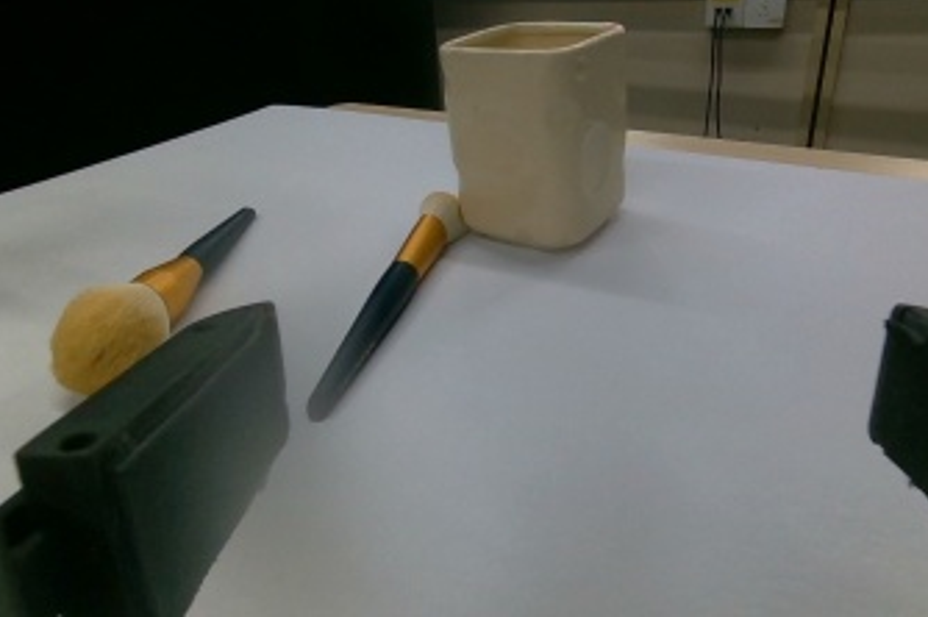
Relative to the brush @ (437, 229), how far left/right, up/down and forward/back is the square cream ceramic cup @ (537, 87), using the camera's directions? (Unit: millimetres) Right by 55 mm, up by 62 mm, back by 54 mm
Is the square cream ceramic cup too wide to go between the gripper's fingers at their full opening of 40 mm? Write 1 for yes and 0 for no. 1
